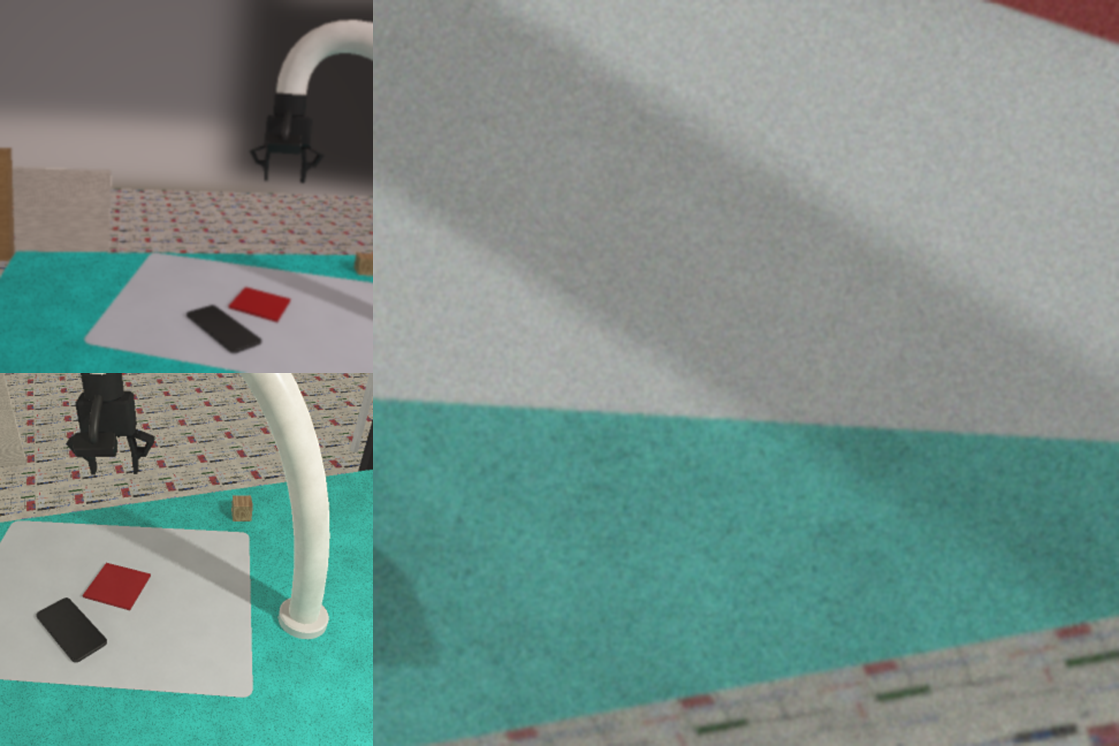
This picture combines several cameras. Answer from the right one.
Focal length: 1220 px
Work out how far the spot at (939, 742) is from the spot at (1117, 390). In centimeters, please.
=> 149.2 centimeters.
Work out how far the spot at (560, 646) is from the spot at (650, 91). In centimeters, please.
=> 22.8 centimeters.
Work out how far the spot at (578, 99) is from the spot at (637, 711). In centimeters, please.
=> 156.9 centimeters.
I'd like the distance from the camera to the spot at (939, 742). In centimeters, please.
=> 177.0 centimeters.
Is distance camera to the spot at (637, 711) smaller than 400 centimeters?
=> Yes.
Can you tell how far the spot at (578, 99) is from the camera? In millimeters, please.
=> 359 millimeters.
